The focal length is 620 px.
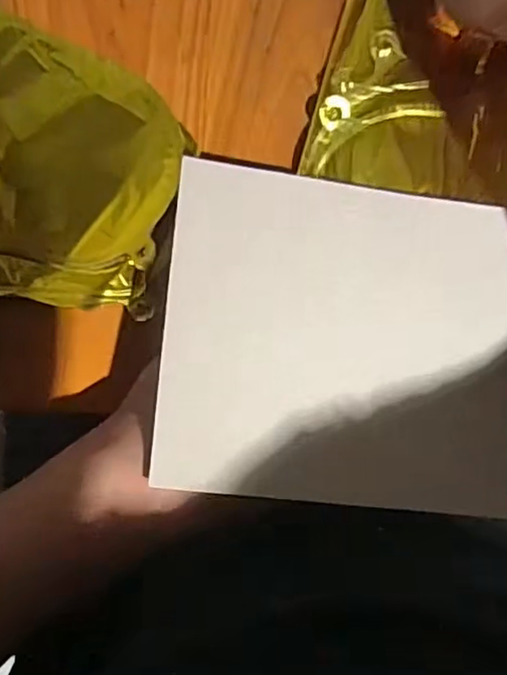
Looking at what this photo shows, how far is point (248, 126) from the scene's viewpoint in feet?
1.17

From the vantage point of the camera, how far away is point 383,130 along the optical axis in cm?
35.1

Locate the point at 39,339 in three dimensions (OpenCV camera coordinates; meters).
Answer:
(-0.120, 0.002, 0.338)

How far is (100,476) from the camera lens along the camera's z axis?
28.7 centimetres

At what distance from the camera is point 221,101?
0.36 m

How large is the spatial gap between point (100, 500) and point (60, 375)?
0.09 meters

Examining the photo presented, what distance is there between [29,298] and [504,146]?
271mm

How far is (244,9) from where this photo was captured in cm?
35.8

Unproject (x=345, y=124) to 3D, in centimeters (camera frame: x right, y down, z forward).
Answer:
(4.9, -11.3, 34.9)

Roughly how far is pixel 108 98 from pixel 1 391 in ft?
0.56

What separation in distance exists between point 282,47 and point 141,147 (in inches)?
3.77

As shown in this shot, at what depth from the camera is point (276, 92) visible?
1.178ft

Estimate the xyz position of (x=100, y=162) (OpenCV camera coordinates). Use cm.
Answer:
(-8.3, -9.3, 33.9)

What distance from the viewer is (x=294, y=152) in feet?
1.17

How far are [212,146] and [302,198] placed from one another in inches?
2.37

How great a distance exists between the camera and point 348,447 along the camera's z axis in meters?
0.31

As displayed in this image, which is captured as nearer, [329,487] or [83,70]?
[329,487]

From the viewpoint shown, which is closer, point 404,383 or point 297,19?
point 404,383

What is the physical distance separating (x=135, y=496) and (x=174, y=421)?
40 mm

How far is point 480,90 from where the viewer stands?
35.8 centimetres

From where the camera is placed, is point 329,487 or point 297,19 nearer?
point 329,487
